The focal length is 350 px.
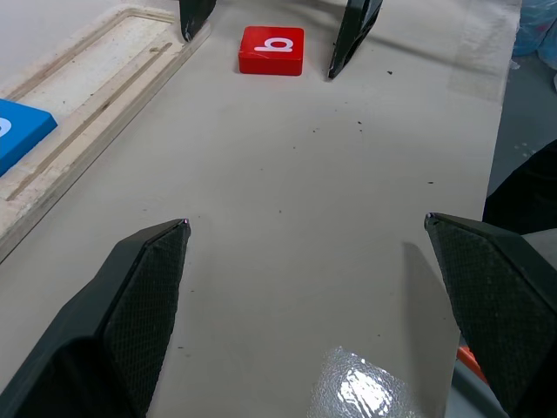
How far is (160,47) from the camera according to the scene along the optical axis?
17.4cm

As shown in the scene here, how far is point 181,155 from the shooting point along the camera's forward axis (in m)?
0.14

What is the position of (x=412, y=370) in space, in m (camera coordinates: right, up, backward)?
(0.036, -0.043, -0.091)

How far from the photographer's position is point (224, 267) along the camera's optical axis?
0.11 metres

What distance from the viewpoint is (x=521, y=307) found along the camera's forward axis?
0.205ft

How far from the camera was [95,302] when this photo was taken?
6.1cm

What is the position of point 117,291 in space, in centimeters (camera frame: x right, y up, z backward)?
(-3.0, -1.5, -6.3)

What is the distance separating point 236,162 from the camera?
0.13 metres

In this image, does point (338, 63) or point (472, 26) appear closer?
point (338, 63)

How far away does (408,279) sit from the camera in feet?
0.35

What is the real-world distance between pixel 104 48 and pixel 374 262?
0.566 feet

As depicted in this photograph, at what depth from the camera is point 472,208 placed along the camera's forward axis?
12.4 cm

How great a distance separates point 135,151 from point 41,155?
3.2cm

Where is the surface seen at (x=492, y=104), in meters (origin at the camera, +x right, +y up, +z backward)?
(0.101, 0.049, -0.161)

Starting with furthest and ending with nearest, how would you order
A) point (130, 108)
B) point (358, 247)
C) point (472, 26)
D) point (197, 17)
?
point (472, 26) → point (197, 17) → point (130, 108) → point (358, 247)

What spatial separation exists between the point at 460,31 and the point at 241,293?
0.20 m

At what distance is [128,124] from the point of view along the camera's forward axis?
0.14 m

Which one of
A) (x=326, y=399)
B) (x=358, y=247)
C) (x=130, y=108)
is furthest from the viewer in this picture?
(x=130, y=108)

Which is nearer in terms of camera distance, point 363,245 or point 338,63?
point 363,245

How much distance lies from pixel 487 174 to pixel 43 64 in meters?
0.20

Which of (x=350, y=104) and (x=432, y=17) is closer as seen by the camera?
(x=350, y=104)

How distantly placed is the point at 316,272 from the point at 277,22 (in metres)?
0.16

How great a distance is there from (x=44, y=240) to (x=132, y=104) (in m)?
0.07
